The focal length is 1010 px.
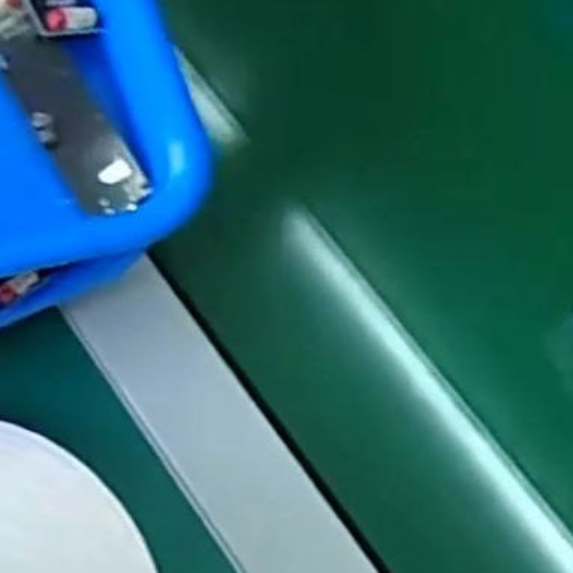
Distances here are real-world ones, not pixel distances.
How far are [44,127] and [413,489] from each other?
0.885 meters

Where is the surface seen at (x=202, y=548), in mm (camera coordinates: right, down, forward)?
(-30, 94, 358)

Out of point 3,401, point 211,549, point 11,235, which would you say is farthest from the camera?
point 3,401

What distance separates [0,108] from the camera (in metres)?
0.340

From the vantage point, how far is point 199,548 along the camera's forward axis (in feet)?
1.173

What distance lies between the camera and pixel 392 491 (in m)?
1.122

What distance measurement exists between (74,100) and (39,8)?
3.6 centimetres

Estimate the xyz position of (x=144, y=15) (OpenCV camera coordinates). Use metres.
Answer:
(-0.048, -0.092, 0.342)

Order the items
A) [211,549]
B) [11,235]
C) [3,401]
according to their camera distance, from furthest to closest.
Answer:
1. [3,401]
2. [211,549]
3. [11,235]

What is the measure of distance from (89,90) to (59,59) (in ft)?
0.053

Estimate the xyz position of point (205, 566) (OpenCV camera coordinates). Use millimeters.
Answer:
(-29, 100, 355)

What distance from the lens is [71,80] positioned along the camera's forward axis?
1.128 ft

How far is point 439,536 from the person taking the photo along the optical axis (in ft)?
3.816

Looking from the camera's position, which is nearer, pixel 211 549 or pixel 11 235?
pixel 11 235

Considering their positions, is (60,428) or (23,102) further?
(60,428)

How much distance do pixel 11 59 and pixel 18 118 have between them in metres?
0.023

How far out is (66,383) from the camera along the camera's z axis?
39.3cm

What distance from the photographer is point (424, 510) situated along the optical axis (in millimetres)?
1147

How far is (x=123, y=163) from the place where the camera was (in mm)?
331

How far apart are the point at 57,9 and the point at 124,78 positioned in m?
0.033

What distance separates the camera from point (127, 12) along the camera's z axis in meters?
0.344

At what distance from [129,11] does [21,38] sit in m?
0.038
